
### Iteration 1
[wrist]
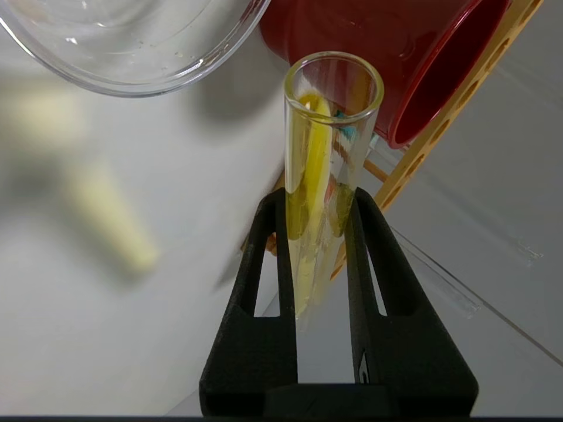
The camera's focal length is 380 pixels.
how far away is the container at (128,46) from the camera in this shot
0.146 metres.
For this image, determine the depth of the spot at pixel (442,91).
0.204 metres.
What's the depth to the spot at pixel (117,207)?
0.200 metres.
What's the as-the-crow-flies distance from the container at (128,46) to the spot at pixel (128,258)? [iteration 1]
0.137 metres.
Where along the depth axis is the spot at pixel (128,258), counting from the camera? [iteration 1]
0.239 metres.

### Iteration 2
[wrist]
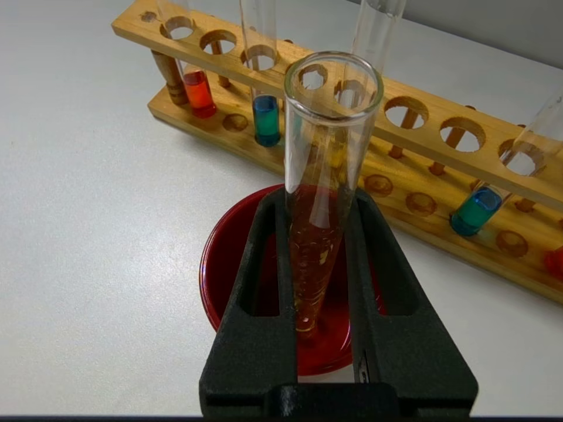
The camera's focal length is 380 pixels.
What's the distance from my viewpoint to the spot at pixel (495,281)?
0.241 metres.
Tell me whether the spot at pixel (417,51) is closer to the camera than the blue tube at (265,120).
No.
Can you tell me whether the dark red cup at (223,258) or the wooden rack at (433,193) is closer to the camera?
The dark red cup.
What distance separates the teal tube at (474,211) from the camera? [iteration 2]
0.223 metres.
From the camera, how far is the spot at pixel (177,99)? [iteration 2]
0.300 metres.
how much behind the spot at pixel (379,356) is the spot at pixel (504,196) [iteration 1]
0.356 metres.
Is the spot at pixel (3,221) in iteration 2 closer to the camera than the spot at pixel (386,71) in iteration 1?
No.
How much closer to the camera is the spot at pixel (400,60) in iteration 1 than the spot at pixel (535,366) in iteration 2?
0.074 metres.
